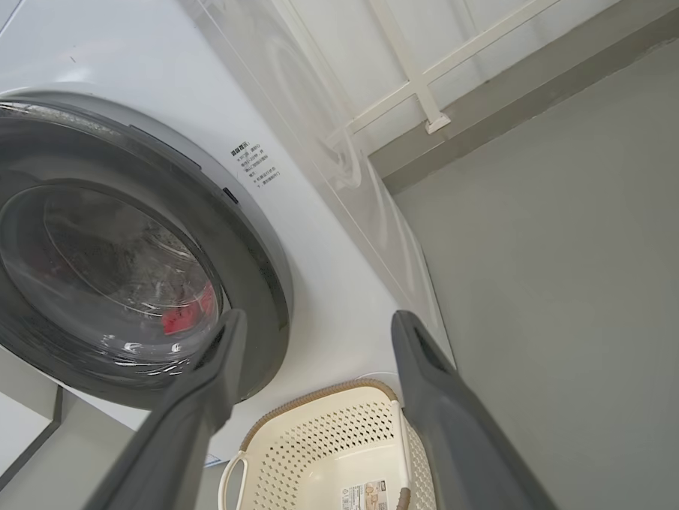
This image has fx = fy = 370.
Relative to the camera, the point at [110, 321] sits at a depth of 0.58 m.
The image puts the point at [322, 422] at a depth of 0.61 m.
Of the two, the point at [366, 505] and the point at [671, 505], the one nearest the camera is the point at [671, 505].
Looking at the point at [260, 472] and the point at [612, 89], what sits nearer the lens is the point at [260, 472].
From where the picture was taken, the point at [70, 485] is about 1.10 m away.
